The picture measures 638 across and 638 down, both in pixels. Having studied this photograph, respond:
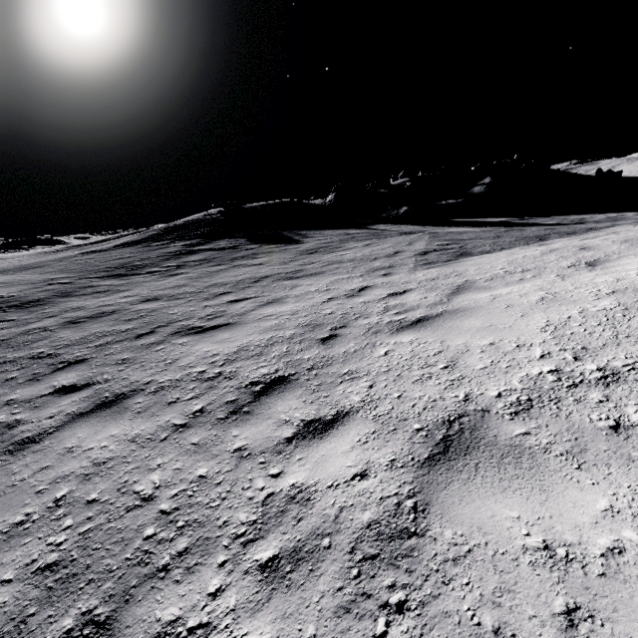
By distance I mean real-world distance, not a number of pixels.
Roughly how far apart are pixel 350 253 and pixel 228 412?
966 centimetres

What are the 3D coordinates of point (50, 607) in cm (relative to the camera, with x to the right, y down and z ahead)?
(-160, 172, 190)

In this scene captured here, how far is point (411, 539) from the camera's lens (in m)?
1.78

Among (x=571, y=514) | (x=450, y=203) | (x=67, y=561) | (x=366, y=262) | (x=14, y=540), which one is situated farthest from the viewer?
(x=450, y=203)

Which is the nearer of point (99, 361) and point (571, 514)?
point (571, 514)

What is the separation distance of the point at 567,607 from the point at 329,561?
1.10 metres

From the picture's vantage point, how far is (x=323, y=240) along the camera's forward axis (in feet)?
54.1

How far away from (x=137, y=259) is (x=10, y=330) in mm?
8831

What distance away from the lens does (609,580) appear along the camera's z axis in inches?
54.0

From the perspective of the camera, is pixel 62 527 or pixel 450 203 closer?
pixel 62 527

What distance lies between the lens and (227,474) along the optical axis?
2658 millimetres

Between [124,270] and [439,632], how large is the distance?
15863mm

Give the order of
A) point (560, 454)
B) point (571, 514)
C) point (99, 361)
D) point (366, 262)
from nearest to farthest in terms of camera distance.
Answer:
point (571, 514), point (560, 454), point (99, 361), point (366, 262)

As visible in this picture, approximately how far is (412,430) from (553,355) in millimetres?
1570

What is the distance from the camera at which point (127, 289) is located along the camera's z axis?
10836 mm

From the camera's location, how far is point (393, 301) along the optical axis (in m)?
6.02

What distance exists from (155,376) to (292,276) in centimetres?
608

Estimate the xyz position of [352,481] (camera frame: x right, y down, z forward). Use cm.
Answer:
(24, 116, 228)

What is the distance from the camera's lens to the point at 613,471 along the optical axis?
1.80m

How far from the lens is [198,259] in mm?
14891

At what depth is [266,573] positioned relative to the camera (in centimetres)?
184

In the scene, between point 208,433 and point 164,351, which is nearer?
point 208,433

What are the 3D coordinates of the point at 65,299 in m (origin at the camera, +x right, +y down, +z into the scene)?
(-8.15, -0.62, 10.25)
